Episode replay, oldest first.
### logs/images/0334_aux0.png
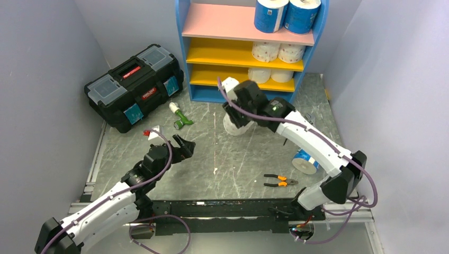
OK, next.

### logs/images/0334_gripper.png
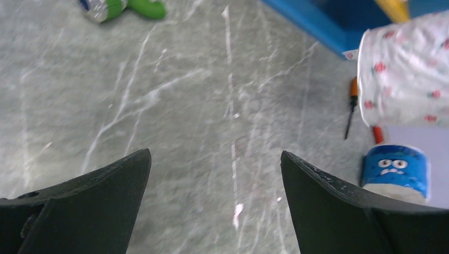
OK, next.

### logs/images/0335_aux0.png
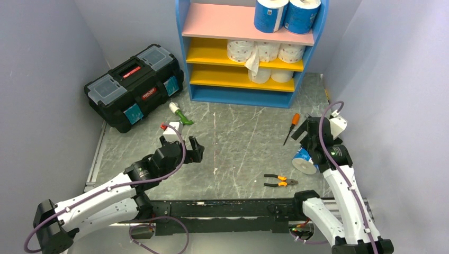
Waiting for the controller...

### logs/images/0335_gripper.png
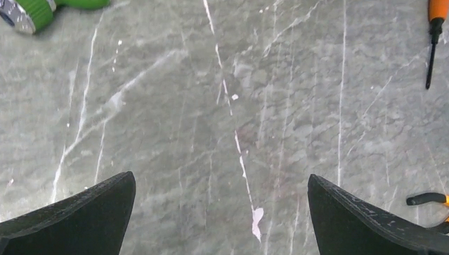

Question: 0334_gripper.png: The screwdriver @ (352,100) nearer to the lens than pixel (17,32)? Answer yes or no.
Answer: No.

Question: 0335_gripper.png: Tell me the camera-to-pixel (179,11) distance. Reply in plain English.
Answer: The distance from the camera to pixel (179,11) is 33.8 cm.

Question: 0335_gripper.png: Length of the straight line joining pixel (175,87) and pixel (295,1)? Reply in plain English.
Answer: A straight line from pixel (175,87) to pixel (295,1) would be 20.8 cm long.

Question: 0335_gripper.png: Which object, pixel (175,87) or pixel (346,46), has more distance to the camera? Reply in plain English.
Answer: Between pixel (175,87) and pixel (346,46), the more distant from the lens is pixel (346,46).

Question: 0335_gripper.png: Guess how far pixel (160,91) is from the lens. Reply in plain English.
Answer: From where the picture was taken, pixel (160,91) is about 30.7 cm away.

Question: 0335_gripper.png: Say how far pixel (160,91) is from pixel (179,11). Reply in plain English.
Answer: Between pixel (160,91) and pixel (179,11), the distance is 9.7 cm.

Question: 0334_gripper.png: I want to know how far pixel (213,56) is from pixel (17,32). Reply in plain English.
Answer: Pixel (213,56) and pixel (17,32) are 20.7 cm apart.

